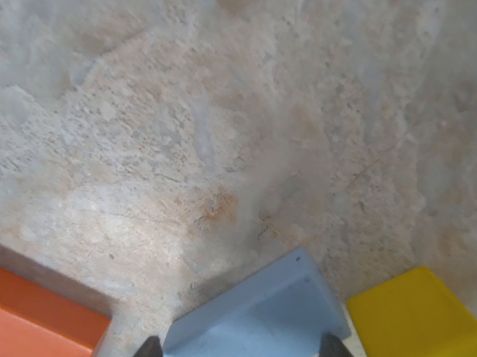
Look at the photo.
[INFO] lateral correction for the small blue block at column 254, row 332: Right by 0.4 cm
